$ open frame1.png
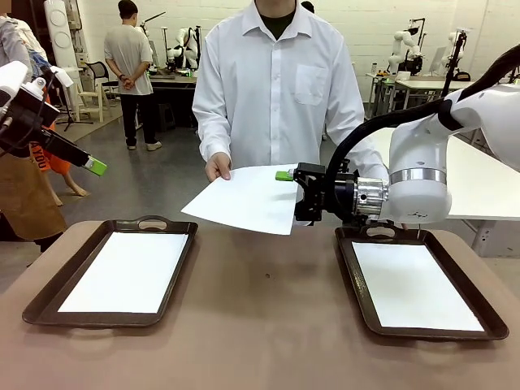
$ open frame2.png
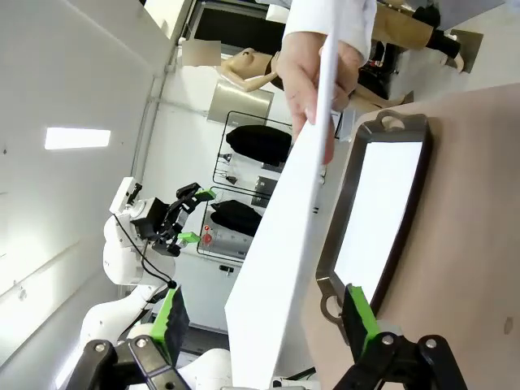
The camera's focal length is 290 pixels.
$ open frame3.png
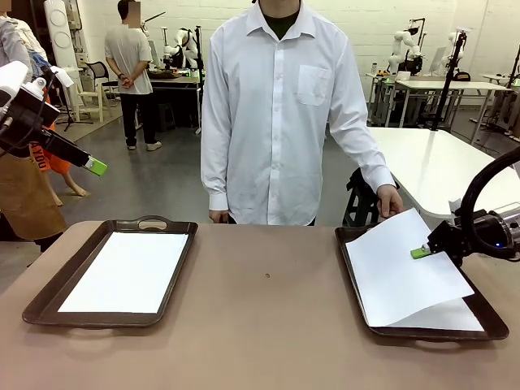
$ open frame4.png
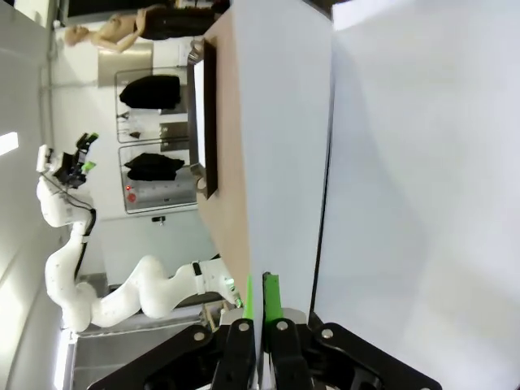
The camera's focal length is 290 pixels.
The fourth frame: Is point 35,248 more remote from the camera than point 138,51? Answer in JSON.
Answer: {"value": false}
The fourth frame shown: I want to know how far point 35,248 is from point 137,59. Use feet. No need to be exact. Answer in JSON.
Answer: {"value_ft": 10}
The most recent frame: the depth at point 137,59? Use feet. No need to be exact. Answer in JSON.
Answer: {"value_ft": 12}
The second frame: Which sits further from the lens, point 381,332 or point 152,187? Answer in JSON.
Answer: {"value": "point 152,187"}
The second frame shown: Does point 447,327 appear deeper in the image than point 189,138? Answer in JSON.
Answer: {"value": false}
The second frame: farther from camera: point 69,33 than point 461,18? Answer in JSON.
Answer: {"value": true}
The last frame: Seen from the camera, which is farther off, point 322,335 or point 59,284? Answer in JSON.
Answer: {"value": "point 59,284"}
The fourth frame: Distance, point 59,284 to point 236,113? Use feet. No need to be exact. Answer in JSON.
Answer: {"value_ft": 3}
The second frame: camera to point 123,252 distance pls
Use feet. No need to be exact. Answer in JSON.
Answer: {"value_ft": 2}
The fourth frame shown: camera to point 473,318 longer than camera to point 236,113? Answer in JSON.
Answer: {"value": false}
